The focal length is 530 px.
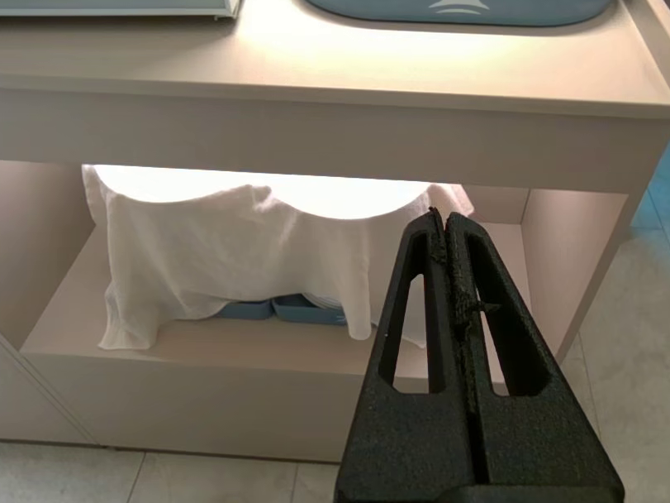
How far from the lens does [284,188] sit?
733mm

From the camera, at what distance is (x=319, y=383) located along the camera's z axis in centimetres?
86.7

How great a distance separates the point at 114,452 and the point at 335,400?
0.58m

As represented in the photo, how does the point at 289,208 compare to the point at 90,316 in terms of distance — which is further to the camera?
the point at 90,316

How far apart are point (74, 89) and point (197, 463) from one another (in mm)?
891

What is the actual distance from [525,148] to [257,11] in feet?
0.97

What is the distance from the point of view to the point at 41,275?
3.099 feet

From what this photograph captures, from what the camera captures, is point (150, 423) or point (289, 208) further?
point (150, 423)

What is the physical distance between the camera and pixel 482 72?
46.3 centimetres

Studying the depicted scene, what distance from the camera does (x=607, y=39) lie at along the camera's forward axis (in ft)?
1.61

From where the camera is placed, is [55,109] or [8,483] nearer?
[55,109]

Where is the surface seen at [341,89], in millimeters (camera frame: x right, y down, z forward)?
(7, -135, 456)

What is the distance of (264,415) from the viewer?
974 millimetres

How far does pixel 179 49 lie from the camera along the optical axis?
1.661 ft

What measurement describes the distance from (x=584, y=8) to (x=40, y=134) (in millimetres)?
536

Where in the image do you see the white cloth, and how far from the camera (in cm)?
(231,251), 79.5 cm

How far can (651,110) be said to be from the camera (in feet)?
1.39

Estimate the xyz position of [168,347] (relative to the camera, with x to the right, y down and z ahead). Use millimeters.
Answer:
(-260, 152, 887)
